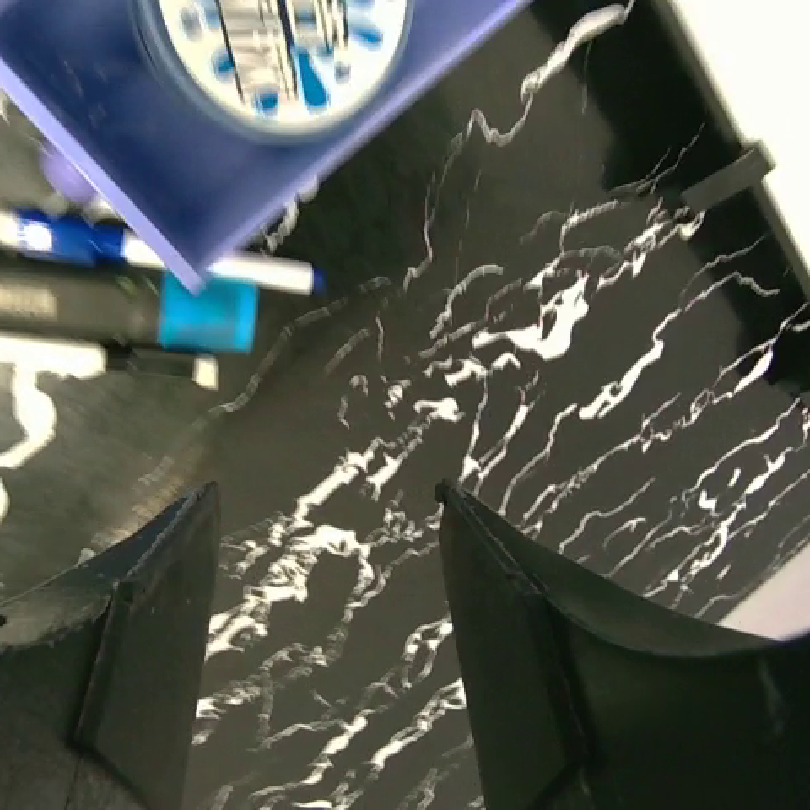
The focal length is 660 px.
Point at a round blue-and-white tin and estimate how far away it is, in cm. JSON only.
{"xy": [287, 68], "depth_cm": 15.5}
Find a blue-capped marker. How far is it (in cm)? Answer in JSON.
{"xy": [66, 237], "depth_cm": 21.4}
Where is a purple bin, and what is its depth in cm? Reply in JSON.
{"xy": [198, 186], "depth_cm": 21.1}
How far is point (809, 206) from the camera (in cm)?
26.1
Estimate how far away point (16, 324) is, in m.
0.22
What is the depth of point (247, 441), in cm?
27.4
